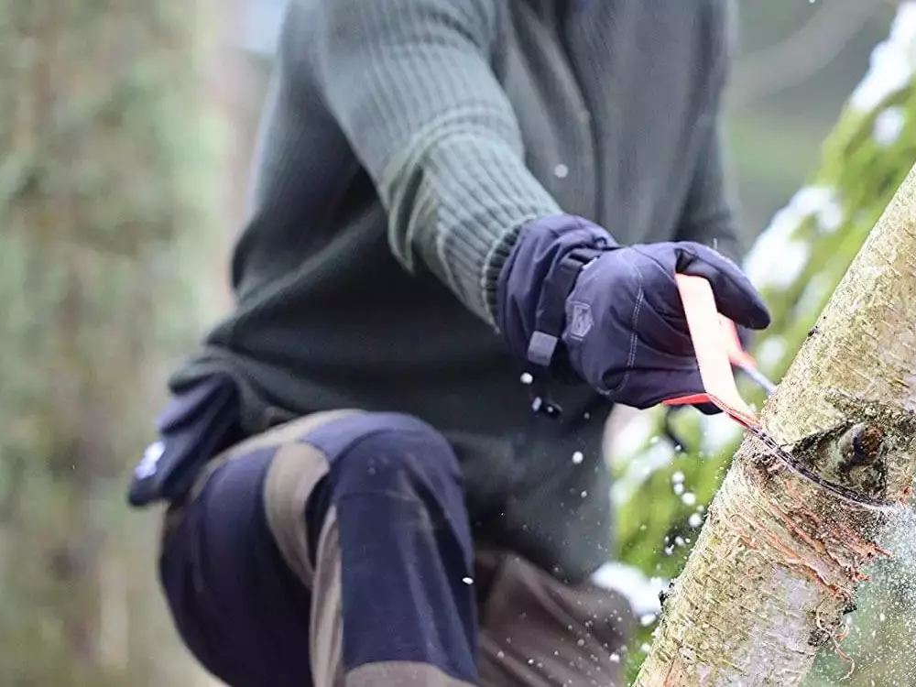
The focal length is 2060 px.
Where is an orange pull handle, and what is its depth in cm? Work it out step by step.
Pixel: (714, 352)
Edges: (692, 275), (744, 426)
Size in the image = √((744 − 692)² + (426 − 275)²) = 160 px
Actual size ≈ 11.6 cm
Distance = focal length × actual size ÷ size in the image = 2060 × 11.6 ÷ 160 = 149.3 cm
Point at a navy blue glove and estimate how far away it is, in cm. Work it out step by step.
Pixel: (614, 310)
Edges: (498, 288), (770, 323)
Size in the image = √((770 − 498)² + (323 − 288)²) = 274 px
Actual size ≈ 20.6 cm
Distance = focal length × actual size ÷ size in the image = 2060 × 20.6 ÷ 274 = 154.9 cm
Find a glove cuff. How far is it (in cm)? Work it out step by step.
Pixel: (545, 285)
Edges: (518, 359), (570, 214)
Size in the image = √((570 − 518)² + (359 − 214)²) = 154 px
Actual size ≈ 12.2 cm
Distance = focal length × actual size ÷ size in the image = 2060 × 12.2 ÷ 154 = 163.2 cm
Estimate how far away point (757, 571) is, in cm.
139.9
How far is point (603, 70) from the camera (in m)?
2.08
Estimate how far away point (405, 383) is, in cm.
207.7
